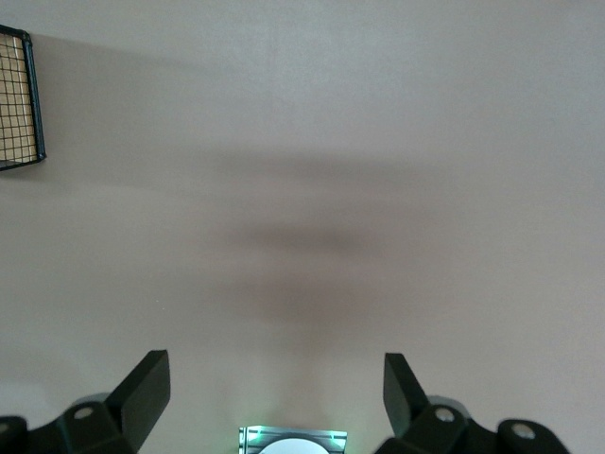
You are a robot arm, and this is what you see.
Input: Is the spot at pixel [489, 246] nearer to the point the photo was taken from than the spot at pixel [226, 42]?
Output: No
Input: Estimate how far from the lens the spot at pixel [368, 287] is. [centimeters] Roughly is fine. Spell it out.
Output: Fifty-six centimetres
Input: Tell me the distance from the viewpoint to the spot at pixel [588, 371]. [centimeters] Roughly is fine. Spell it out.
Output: Sixty-two centimetres
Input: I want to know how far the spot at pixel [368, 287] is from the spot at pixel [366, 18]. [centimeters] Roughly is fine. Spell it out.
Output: Thirty-seven centimetres
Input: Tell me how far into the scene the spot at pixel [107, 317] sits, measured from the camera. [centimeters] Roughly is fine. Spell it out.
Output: Fifty-eight centimetres
